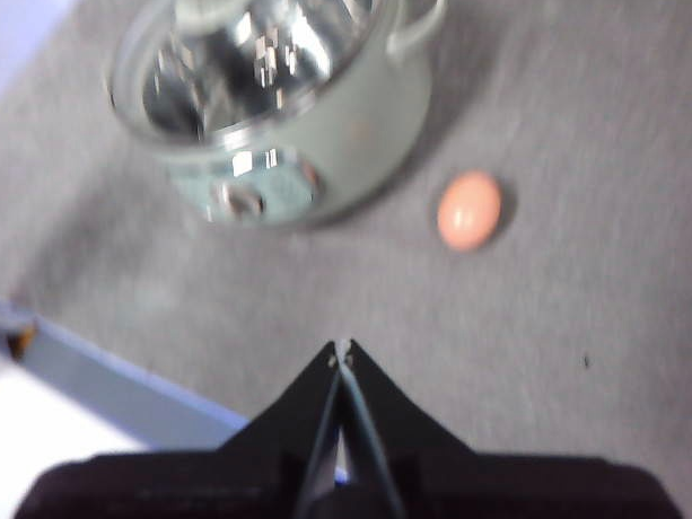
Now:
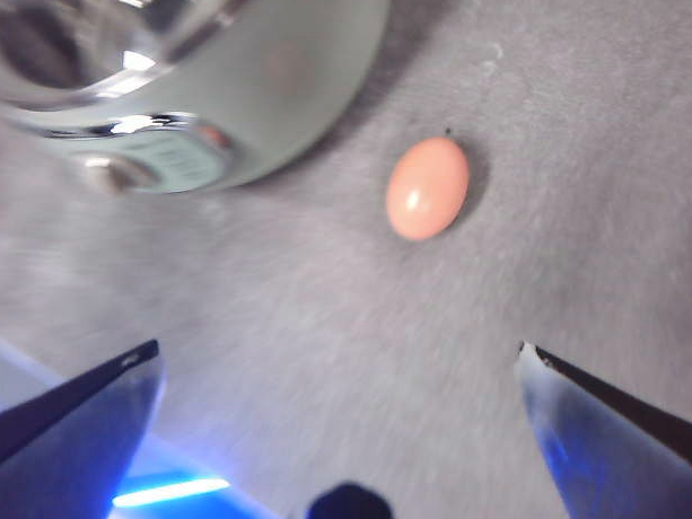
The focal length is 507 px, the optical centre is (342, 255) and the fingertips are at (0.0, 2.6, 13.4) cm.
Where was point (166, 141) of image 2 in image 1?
[274, 174]
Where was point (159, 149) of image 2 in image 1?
[269, 180]
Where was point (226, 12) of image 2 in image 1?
[324, 89]
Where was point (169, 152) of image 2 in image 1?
[276, 183]
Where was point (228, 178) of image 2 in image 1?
[315, 210]
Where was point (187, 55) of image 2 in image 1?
[297, 114]
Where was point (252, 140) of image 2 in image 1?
[335, 179]
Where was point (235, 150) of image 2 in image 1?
[322, 187]
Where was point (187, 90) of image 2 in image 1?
[294, 138]
